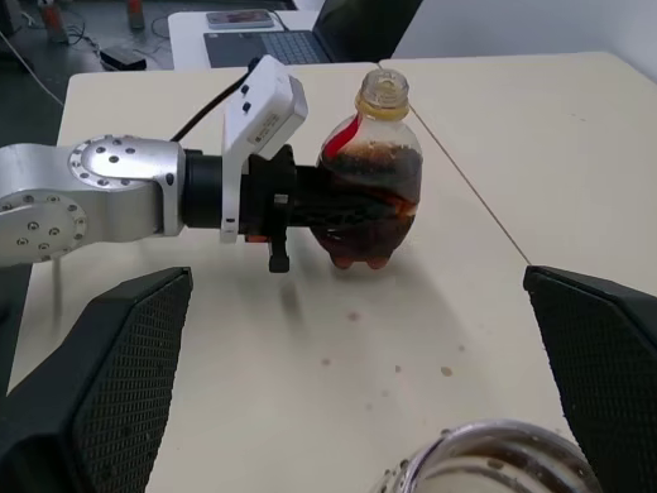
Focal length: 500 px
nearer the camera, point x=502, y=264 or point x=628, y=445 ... point x=628, y=445
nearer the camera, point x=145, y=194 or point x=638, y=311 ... point x=638, y=311
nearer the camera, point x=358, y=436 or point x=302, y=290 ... point x=358, y=436
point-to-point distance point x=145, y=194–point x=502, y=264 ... 10.9 inches
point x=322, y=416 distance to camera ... 11.8 inches
